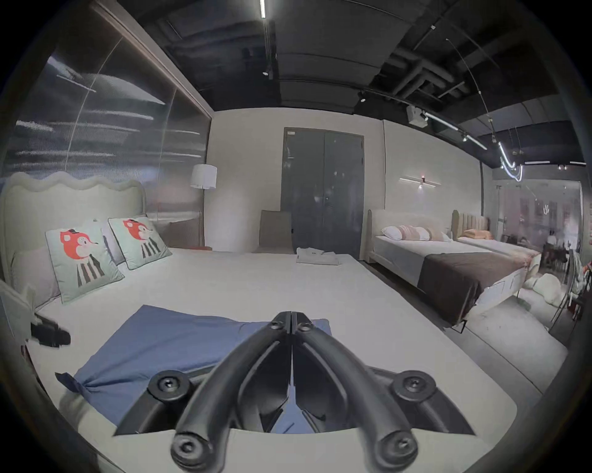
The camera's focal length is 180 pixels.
[request] Of the point at <188, 354> and the point at <346, 264>, is the latter farther from the camera?
(a) Yes (b) No
[reply] (a)
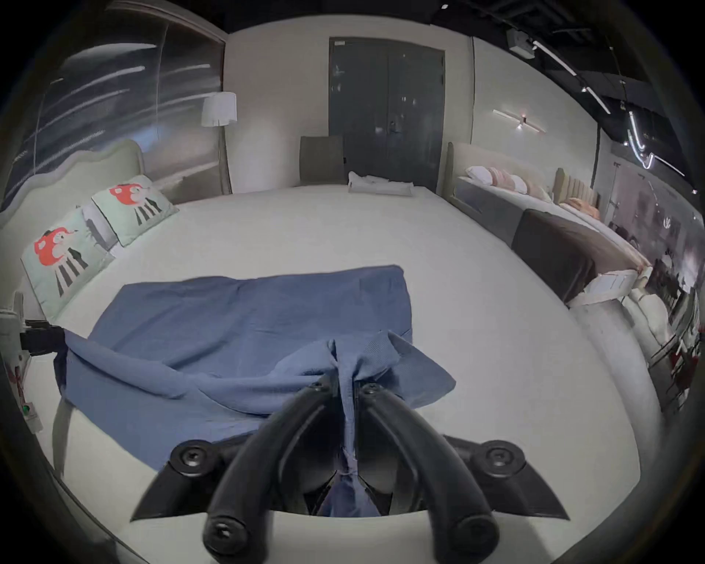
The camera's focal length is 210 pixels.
[request] Of the point at <380, 135> and the point at <261, 252>, is the latter farther from the camera?
(a) No (b) Yes
[reply] (a)
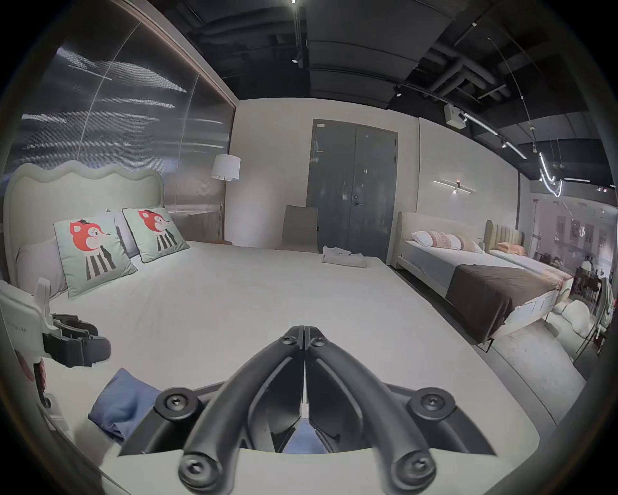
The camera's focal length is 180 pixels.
[request] Of the point at <215, 125> and the point at <409, 135>, is the latter farther from the camera?
(a) No (b) Yes
[reply] (b)
